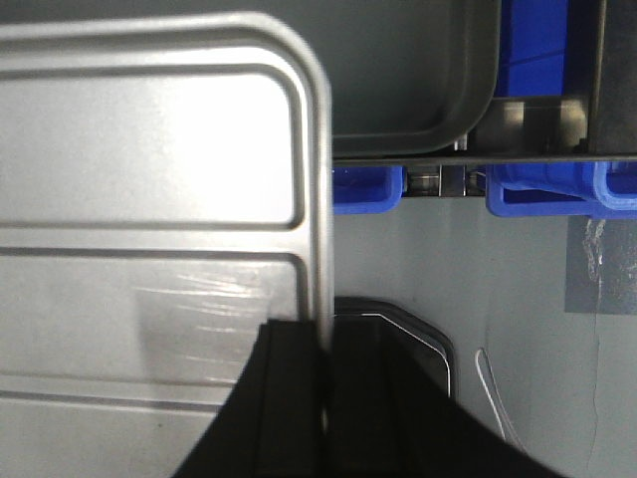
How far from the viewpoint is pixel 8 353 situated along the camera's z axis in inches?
5.74

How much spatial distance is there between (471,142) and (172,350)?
17.2cm

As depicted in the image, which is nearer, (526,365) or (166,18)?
(166,18)

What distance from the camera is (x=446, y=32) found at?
0.246 meters

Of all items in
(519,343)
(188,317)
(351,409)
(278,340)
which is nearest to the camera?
(351,409)

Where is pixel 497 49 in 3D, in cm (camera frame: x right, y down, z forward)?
(8.3, -8.0, 23.0)

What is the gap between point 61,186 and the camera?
0.131 meters

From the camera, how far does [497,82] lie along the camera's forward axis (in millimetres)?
242

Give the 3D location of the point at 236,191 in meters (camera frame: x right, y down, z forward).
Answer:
(-0.021, -0.008, 0.124)

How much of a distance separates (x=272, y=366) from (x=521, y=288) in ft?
3.234

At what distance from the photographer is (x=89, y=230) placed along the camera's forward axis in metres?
0.132

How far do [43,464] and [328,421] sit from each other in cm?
12.5

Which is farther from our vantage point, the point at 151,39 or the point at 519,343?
the point at 519,343

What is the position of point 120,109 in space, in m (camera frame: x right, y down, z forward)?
(-0.050, -0.028, 0.124)

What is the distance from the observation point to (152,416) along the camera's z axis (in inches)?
5.71

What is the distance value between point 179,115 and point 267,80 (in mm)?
24

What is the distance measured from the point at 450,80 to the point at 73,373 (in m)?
0.207

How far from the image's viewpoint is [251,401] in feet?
0.280

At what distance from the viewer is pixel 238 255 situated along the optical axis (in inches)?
5.01

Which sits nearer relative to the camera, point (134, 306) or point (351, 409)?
point (351, 409)

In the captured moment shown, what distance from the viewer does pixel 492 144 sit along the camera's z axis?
242mm

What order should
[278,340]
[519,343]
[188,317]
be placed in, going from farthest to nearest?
[519,343]
[188,317]
[278,340]

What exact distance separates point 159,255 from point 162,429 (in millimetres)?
55
